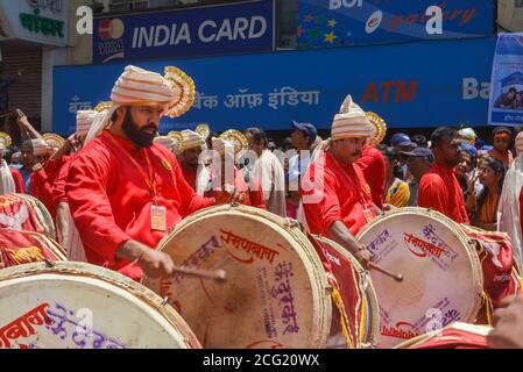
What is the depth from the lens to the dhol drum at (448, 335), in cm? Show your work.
Edge pixels: (393, 347), (488, 346)
Real size across the line of sight ≈ 22.2 cm
Size in pixels = sqrt((488 - 393)^2 + (347 - 346)^2) = 95 px
Focal length ≈ 900 px
Distance from the camera = focal length * real size / size in pixels = 900 * 22.2 / 95 = 210.3 cm
